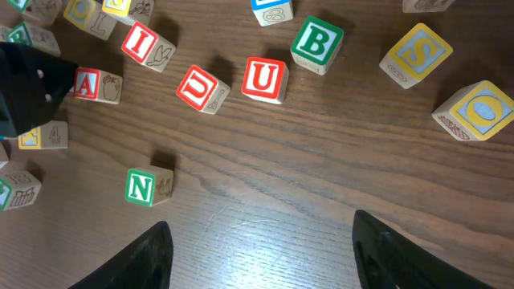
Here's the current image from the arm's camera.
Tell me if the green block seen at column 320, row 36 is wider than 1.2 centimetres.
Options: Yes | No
Yes
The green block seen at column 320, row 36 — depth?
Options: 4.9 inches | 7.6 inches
7.6 inches
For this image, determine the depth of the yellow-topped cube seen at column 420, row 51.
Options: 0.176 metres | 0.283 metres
0.176 metres
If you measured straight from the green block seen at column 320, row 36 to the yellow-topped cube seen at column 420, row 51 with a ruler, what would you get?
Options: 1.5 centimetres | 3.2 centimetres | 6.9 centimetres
6.9 centimetres
